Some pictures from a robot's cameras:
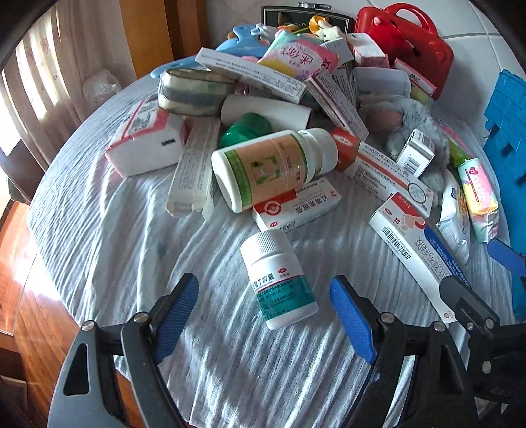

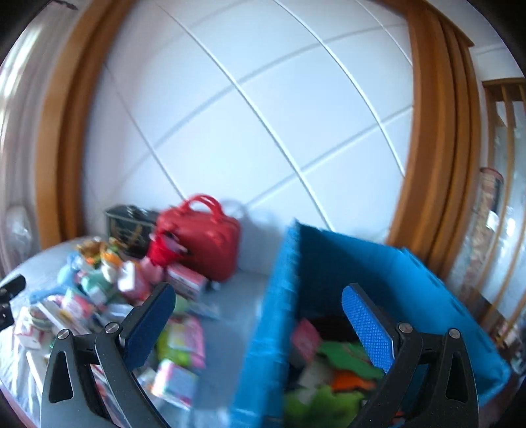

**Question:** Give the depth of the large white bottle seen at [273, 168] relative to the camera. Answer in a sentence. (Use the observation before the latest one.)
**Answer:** In camera coordinates, the large white bottle seen at [273, 168] has a depth of 14.2 cm.

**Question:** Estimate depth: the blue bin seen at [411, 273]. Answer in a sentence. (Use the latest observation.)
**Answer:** The camera sees the blue bin seen at [411, 273] at a depth of 44.8 cm.

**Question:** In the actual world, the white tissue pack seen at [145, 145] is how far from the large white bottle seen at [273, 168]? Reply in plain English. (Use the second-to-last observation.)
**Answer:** Straight-line distance, the white tissue pack seen at [145, 145] to the large white bottle seen at [273, 168]: 13.5 cm.

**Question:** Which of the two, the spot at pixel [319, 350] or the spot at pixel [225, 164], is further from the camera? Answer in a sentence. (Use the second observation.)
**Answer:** In terms of distance to the camera, between the spot at pixel [319, 350] and the spot at pixel [225, 164] the larger belongs to the spot at pixel [225, 164].

